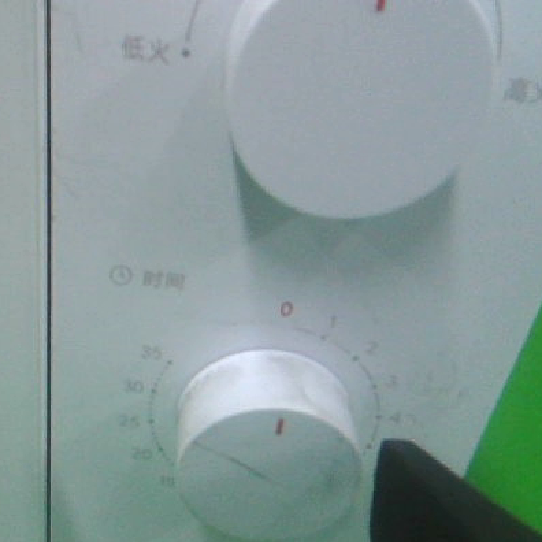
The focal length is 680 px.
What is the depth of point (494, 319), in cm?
13.3
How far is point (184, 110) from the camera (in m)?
0.11
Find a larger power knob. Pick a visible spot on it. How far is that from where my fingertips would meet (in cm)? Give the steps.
Where the fingertips would meet: at (186, 481), depth: about 12.0 cm
Larger power knob: at (356, 96), depth: about 9.6 cm
Ahead = object depth - fingertip depth = 9.6 - 12.0 = -2.4 cm
Right of the fingertips: about 2.4 cm
Down from the fingertips: about -6.0 cm
Total distance = sqrt(ahead^2 + right^2 + down^2) = sqrt((-2.4)^2 + 2.4^2 + (-6.0)^2) = 6.9 cm
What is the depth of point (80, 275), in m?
0.13
